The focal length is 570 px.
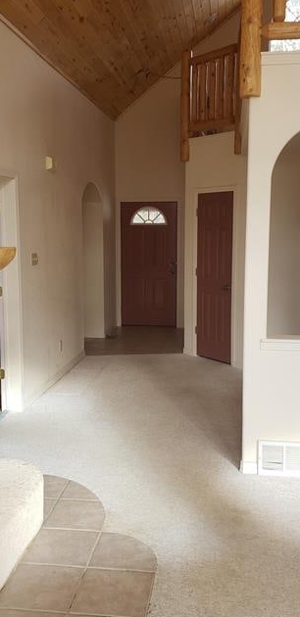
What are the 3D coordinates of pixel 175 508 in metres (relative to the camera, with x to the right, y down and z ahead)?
(0.14, 1.16, 3.34)

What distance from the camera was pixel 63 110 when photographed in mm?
6001

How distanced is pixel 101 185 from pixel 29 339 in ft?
11.4

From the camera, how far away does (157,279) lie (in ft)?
30.1

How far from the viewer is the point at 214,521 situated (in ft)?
10.5

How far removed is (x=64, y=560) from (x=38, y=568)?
0.13 m

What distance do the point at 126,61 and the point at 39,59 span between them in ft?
6.32

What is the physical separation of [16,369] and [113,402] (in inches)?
38.6

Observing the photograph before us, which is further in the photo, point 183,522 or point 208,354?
point 208,354

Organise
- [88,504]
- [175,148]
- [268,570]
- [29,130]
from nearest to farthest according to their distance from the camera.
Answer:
[268,570], [88,504], [29,130], [175,148]

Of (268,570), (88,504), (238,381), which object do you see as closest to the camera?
(268,570)

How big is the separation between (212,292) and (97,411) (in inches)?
101

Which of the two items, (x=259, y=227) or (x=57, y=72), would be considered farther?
(x=57, y=72)

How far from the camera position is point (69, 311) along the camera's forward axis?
6.47 meters

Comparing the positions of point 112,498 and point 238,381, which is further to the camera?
point 238,381

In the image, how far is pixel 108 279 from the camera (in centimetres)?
864

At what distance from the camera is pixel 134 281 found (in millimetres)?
9232

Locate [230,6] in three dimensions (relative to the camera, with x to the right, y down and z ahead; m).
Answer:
(1.05, -3.94, 7.34)

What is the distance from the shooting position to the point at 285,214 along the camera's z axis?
6.17m

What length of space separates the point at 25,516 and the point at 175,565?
76 cm

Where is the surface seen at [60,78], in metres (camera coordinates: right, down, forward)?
(-0.93, -2.38, 5.83)

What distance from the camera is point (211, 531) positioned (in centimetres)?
309

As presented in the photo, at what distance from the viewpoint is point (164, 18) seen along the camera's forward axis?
6315mm
